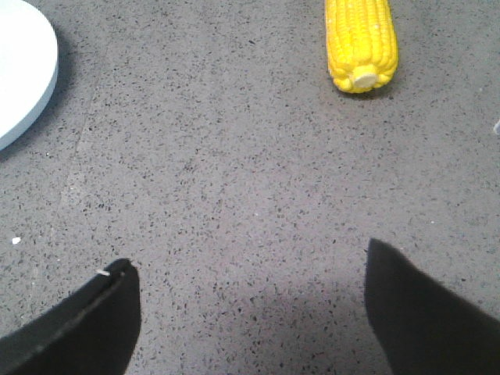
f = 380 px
<question>Hey, is the hand aimed at the corn to within about 0.05 meters? Reply YES or NO.</question>
<answer>NO.</answer>
<question>How far away is the plate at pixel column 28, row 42 from the hand's fingertips? Tell me briefly.</question>
<answer>Straight-line range from the fingertips to the plate: 0.319 meters.</answer>
<question>Report the distance the corn lies ahead of the fingertips along the gripper's heading. Answer in a sentence.</question>
<answer>Measured along the approach axis, the fingertips are short of the corn by 0.194 meters.</answer>
